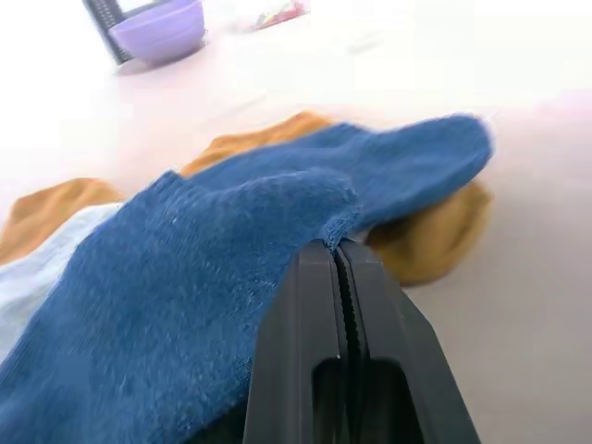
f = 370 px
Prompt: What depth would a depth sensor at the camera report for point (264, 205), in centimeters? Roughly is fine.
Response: About 11 centimeters from the camera.

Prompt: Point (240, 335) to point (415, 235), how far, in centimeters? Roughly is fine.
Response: Straight line: 7 centimeters.

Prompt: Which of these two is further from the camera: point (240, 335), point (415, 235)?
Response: It's point (415, 235).

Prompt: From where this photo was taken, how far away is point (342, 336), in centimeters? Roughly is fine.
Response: I'd say 6 centimeters.

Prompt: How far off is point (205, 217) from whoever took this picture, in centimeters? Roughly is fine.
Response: Approximately 12 centimeters.

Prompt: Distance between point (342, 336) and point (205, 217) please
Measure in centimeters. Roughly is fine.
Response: Roughly 7 centimeters.

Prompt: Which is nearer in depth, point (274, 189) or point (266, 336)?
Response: It looks like point (266, 336) is nearer.

